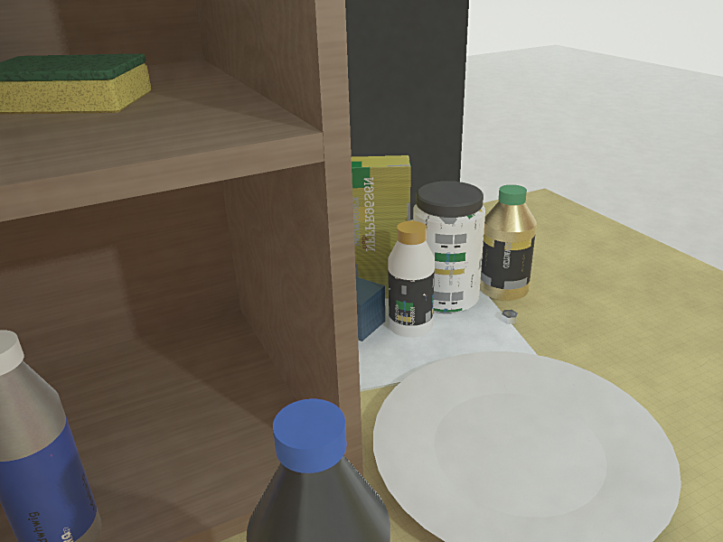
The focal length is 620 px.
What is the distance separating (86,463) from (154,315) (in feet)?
0.61

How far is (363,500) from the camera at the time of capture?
27.1 centimetres

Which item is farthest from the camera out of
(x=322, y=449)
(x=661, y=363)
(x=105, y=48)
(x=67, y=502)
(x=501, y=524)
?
(x=661, y=363)

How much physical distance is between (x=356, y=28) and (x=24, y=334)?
0.72 m

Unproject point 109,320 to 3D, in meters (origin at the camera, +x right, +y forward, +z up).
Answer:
(-0.254, 0.626, -0.050)

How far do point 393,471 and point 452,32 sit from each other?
0.88 metres

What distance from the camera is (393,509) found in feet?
1.54

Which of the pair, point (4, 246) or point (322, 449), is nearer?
point (322, 449)

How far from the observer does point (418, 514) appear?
0.45 metres

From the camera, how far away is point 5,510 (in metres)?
0.39

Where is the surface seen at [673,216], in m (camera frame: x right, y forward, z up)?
(1.278, 2.535, 0.224)

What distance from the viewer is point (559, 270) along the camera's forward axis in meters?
0.79

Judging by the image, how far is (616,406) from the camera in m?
0.54

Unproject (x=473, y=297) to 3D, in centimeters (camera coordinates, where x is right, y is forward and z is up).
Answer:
(12.6, 69.8, -3.0)

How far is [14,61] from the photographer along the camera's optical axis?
1.384 feet

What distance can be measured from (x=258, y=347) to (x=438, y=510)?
0.844ft

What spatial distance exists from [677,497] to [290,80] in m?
0.40

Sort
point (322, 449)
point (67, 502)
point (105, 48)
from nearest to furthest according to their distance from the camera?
point (322, 449) → point (67, 502) → point (105, 48)

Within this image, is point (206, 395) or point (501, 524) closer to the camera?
point (501, 524)

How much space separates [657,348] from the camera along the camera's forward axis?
2.097 feet

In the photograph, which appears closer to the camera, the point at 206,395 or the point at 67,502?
the point at 67,502

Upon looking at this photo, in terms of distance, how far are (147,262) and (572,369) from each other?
1.400 feet

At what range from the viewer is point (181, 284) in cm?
64.5
